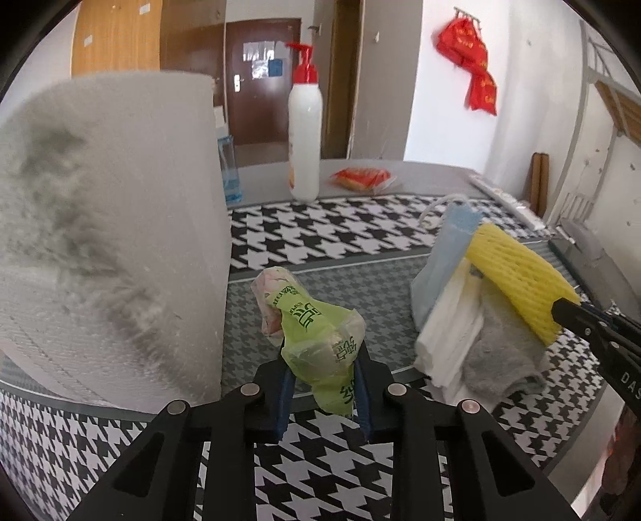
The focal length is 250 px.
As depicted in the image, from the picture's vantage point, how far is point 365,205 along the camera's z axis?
0.298 metres

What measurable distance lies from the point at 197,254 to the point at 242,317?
2.65 inches

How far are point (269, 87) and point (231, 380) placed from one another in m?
3.741

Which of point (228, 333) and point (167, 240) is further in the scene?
point (228, 333)

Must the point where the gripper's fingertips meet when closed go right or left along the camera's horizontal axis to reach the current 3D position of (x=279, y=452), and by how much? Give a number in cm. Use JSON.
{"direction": "left", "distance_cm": 2.3}

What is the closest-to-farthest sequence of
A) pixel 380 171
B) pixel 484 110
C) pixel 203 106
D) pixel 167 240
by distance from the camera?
pixel 167 240 < pixel 203 106 < pixel 380 171 < pixel 484 110

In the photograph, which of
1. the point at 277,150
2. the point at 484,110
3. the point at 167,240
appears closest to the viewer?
the point at 167,240

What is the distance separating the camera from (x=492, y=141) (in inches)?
46.47

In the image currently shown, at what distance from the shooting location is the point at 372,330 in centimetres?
17.0

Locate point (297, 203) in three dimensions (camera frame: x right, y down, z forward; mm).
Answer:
(-30, -94, 295)

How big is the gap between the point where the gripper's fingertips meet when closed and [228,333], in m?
0.073

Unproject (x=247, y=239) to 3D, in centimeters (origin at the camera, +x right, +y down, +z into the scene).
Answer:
(-7.6, -4.0, 23.9)

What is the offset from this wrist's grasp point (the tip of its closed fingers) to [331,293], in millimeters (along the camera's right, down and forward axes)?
(7, -23, 62)

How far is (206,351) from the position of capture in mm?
116

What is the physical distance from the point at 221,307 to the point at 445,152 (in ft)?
5.040

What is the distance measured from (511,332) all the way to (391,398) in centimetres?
13.1

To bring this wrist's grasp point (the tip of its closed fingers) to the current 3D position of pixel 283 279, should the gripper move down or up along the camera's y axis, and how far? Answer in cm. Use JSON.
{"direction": "up", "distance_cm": 3.5}

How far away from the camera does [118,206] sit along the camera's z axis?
0.155 feet

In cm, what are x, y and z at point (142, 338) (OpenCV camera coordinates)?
(-5.6, 1.8, 6.1)

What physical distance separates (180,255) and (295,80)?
241 millimetres

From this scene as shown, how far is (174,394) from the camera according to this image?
0.088m

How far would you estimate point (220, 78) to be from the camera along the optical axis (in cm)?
212.5

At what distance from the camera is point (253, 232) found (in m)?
0.247

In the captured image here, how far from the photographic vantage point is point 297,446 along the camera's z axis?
0.112 m

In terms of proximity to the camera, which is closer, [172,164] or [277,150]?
[172,164]

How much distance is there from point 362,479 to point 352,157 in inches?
84.42

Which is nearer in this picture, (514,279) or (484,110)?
(514,279)
